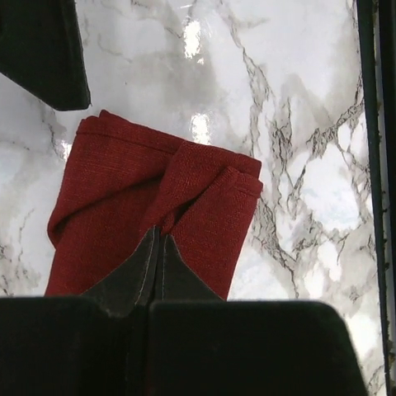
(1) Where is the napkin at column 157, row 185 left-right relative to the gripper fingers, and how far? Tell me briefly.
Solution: For the napkin at column 157, row 185: 0.4cm left.
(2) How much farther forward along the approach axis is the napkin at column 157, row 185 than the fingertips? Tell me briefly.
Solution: The napkin at column 157, row 185: 4.3cm.
